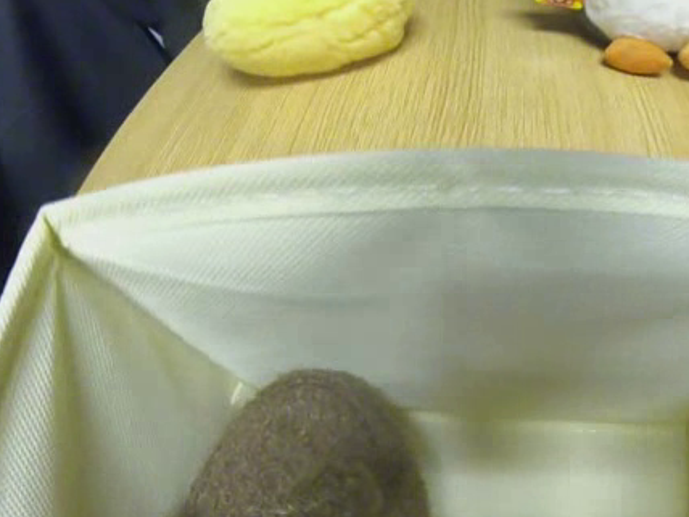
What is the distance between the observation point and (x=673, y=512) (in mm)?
162

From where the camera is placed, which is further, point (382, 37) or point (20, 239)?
point (20, 239)

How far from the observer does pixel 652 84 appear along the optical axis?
1.117ft

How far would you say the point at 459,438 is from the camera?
20.5 cm

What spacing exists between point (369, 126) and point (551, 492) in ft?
0.949

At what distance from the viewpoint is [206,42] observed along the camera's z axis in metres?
0.368

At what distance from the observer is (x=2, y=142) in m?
0.697

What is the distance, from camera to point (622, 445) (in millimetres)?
186

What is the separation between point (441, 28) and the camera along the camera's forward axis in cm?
43.3

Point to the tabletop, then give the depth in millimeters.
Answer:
(461,94), 369 millimeters

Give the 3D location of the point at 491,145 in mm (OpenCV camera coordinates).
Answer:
(91, -88, 328)

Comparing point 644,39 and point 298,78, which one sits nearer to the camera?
point 644,39

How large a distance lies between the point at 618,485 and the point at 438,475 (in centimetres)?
7.8

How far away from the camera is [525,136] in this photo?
329mm

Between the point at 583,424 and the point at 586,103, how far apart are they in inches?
10.41

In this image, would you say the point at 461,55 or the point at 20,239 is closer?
the point at 461,55

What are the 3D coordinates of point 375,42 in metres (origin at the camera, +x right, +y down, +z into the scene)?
(0.019, -0.192, 0.372)

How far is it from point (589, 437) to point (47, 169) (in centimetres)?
86.5
